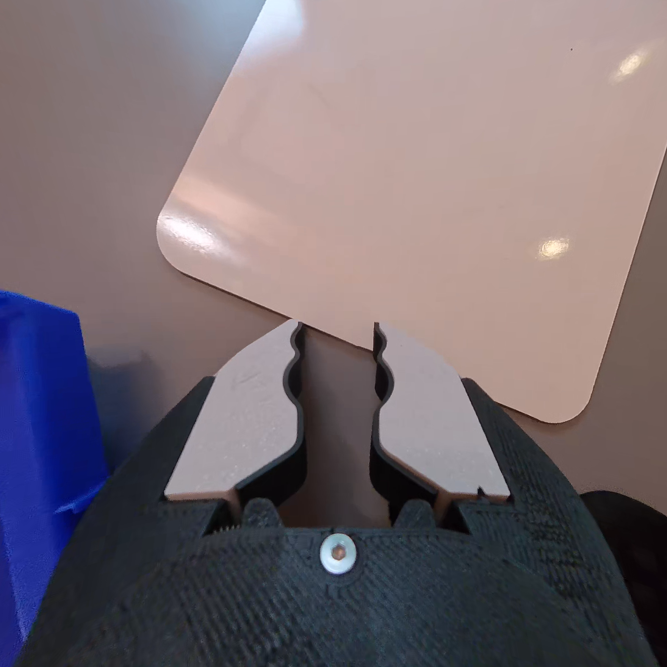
point [663, 334] / point [479, 30] distance (inches) = 7.7
point [273, 355] camera range (inches) = 4.1
point [303, 383] camera depth (inches) = 5.7
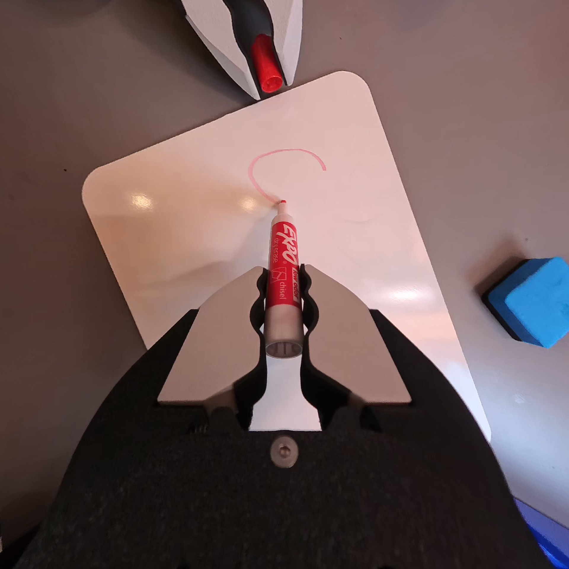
point [40, 73] / point [287, 15] distance (inches) = 7.4
point [515, 385] camera range (inches) = 7.6
point [188, 381] camera depth (inches) = 2.7
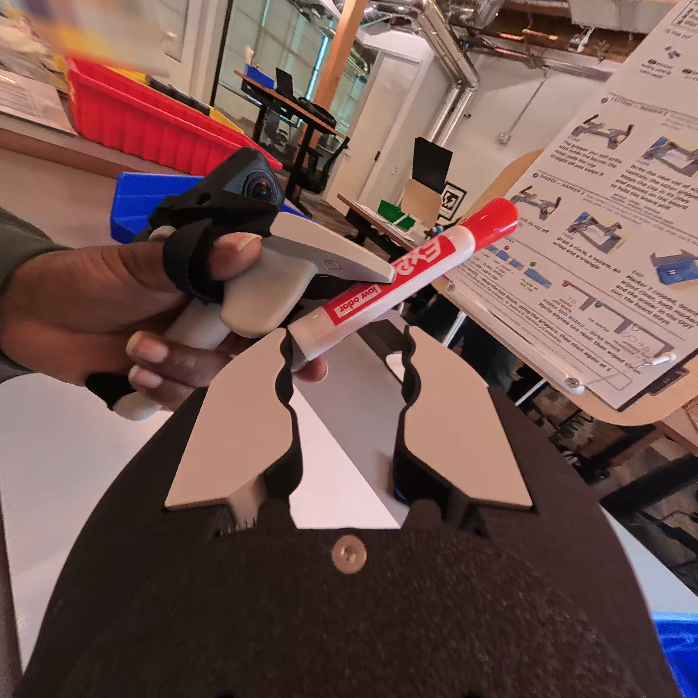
point [176, 24] / point [601, 116] distance (inches) = 271.1
point [27, 99] camera range (inches) = 22.2
point [236, 405] camera depth (inches) = 3.3
